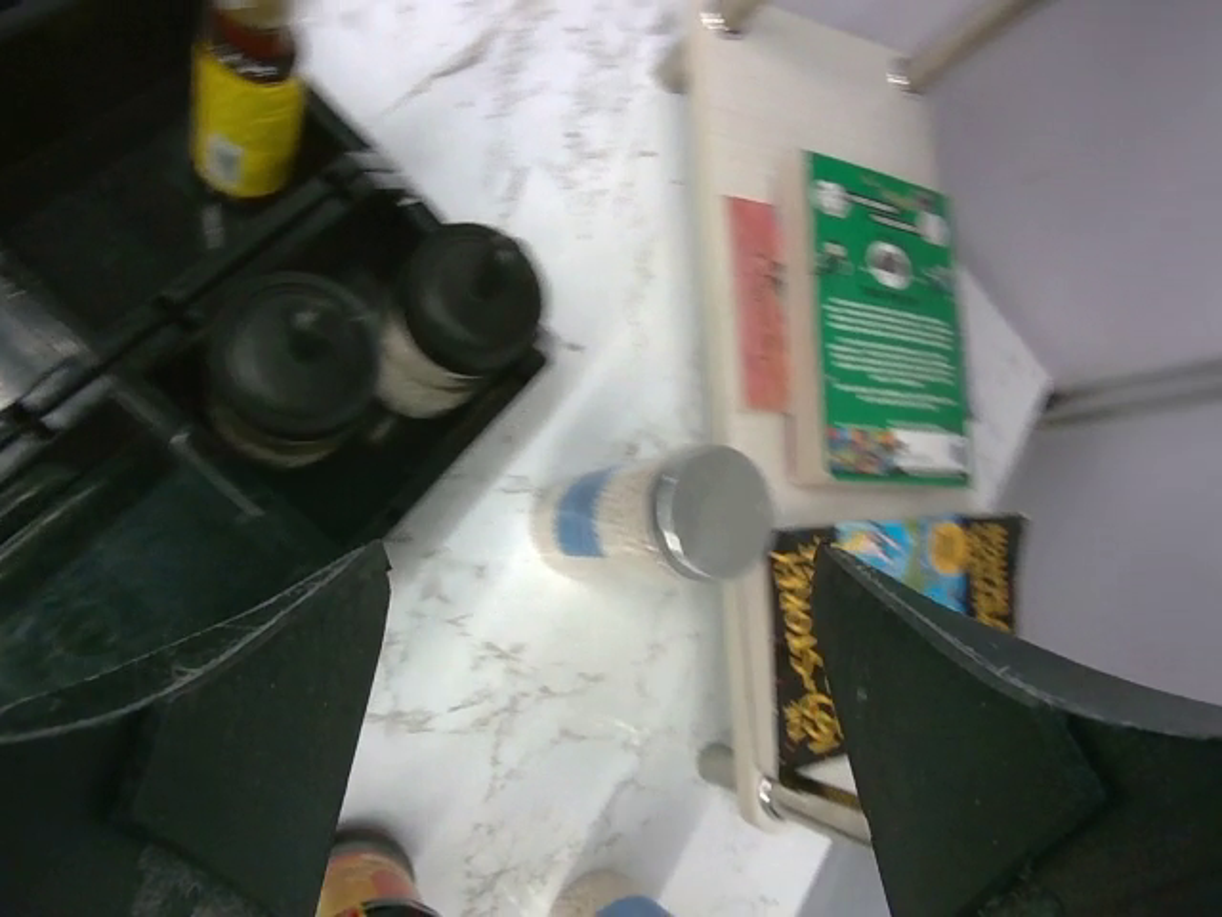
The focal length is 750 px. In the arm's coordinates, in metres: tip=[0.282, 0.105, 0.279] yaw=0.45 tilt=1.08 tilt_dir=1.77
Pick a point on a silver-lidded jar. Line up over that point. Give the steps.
Silver-lidded jar: pixel (684, 514)
Where the gripper would land: (378, 575)
Error right in the picture ≈ 0.096 m
Error up in the picture ≈ 0.024 m
Picture right, in the arm's axes = (cos(yaw), sin(yaw)) = (cos(0.45), sin(0.45)) = (0.900, 0.435)
Picture up, in the arm's axes = (-sin(yaw), cos(yaw)) = (-0.435, 0.900)
Move = error right × picture right + error up × picture up = 0.096 × (0.900, 0.435) + 0.024 × (-0.435, 0.900) = (0.076, 0.063) m
Goal = tip + move = (0.282, 0.105) + (0.076, 0.063) = (0.358, 0.168) m
Length of the move = √(0.076² + 0.063²) = 0.099 m
Already lined up (within 0.02 m)? 0.099 ≥ 0.02, so no
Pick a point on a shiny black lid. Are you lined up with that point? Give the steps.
Shiny black lid: pixel (294, 339)
Where the gripper would land: (378, 575)
Error right in the picture ≈ -0.053 m
Error up in the picture ≈ 0.083 m
Picture right, in the arm's axes = (cos(yaw), sin(yaw)) = (cos(0.45), sin(0.45)) = (0.900, 0.435)
Picture up, in the arm's axes = (-sin(yaw), cos(yaw)) = (-0.435, 0.900)
Move = error right × picture right + error up × picture up = -0.053 × (0.900, 0.435) + 0.083 × (-0.435, 0.900) = (-0.084, 0.052) m
Goal = tip + move = (0.282, 0.105) + (-0.084, 0.052) = (0.198, 0.157) m
Length of the move = √((-0.084)² + 0.052²) = 0.099 m
Lined up (within 0.02 m)? 0.099 ≥ 0.02, so no
